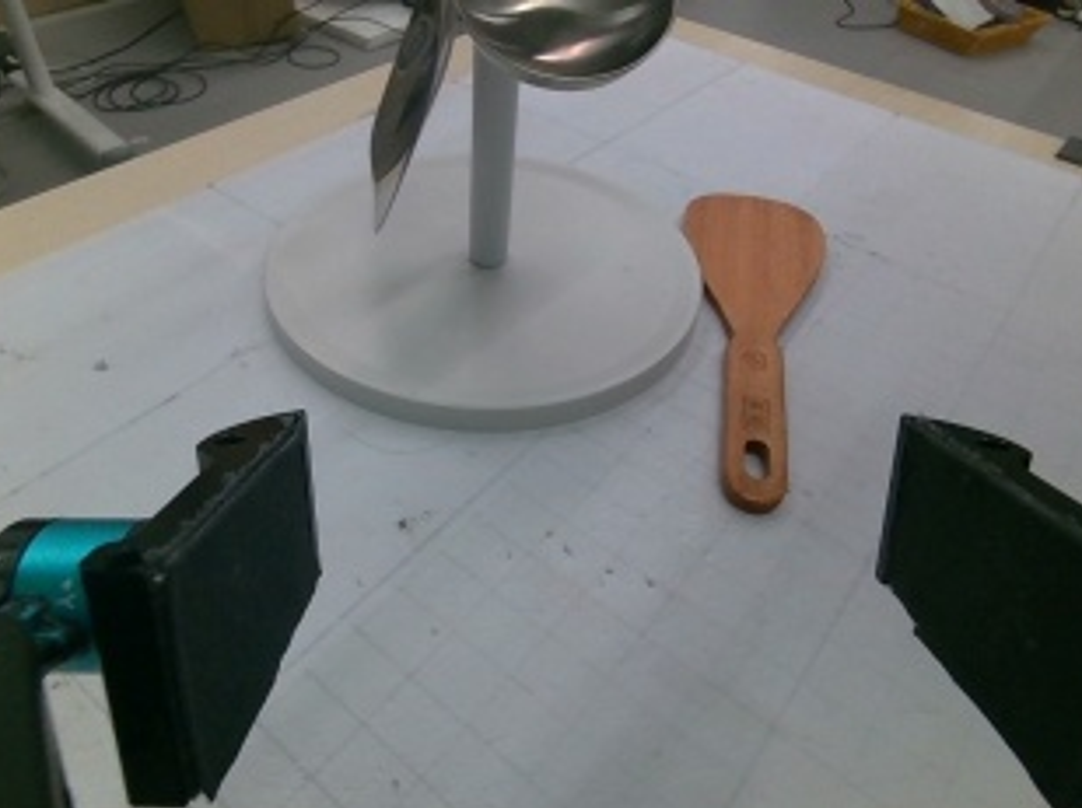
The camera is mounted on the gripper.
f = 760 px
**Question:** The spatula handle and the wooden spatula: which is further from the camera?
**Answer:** wooden spatula

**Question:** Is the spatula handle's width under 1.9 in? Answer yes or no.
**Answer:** Yes

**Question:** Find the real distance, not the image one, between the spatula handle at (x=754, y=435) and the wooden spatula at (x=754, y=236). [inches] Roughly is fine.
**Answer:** 6

